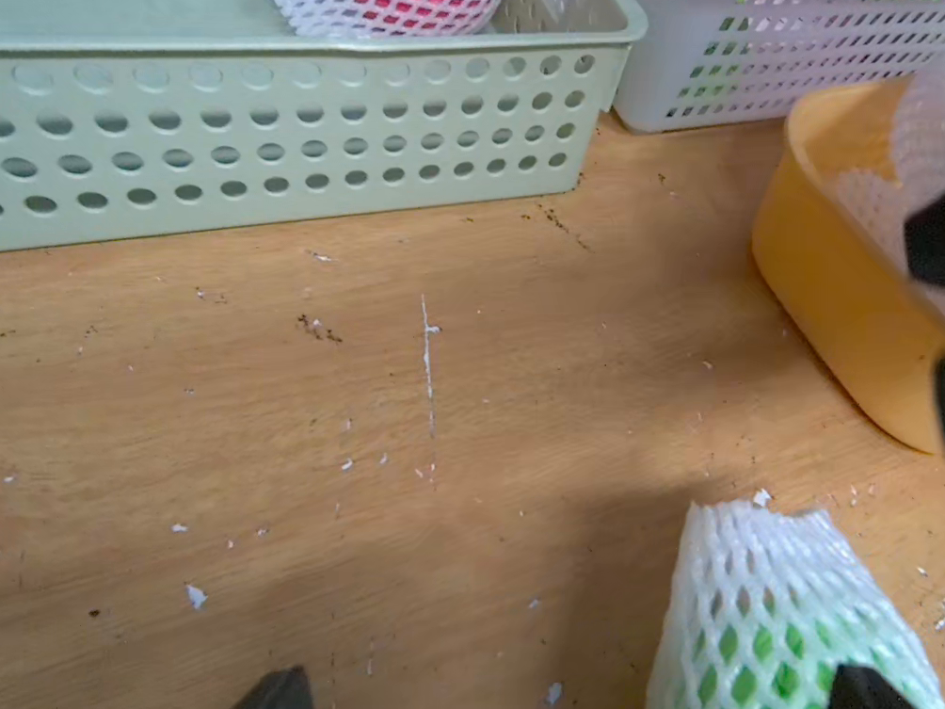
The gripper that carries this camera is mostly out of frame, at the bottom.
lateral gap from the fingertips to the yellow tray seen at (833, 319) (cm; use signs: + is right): 11.4
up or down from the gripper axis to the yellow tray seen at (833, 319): down
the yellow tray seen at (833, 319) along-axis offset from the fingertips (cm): 17.6
